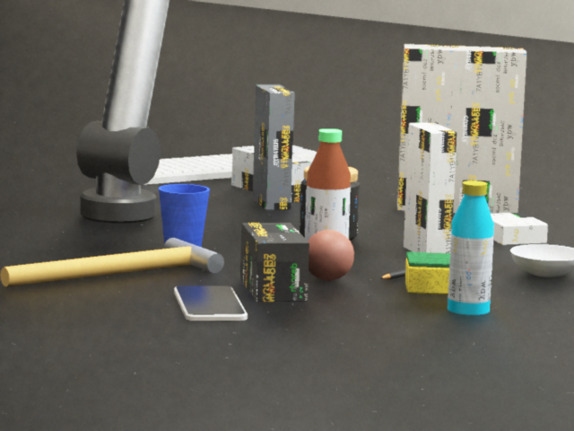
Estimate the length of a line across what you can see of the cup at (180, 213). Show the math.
Physical size ≈ 5.9 cm
Edge pixels: (161, 212), (204, 216)
Size in pixels = √((204 − 161)² + (216 − 212)²) = 43 px
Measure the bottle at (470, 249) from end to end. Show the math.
Physical size ≈ 16.4 cm
Edge pixels: (468, 313), (474, 181)
Size in pixels = √((474 − 468)² + (313 − 181)²) = 132 px
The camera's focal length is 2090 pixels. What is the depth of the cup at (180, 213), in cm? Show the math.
Depth = focal length × physical size ÷ size in pixels = 2090 × 5.9 ÷ 43 = 286.8 cm
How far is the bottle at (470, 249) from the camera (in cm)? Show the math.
Depth = focal length × physical size ÷ size in pixels = 2090 × 16.4 ÷ 132 = 259.7 cm
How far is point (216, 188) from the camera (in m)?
3.370
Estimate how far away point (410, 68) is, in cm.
318.6
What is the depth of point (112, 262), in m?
2.725
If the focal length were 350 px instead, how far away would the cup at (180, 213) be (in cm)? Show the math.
Depth = focal length × physical size ÷ size in pixels = 350 × 5.9 ÷ 43 = 48.0 cm
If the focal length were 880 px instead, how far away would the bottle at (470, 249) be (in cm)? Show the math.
Depth = focal length × physical size ÷ size in pixels = 880 × 16.4 ÷ 132 = 109.3 cm
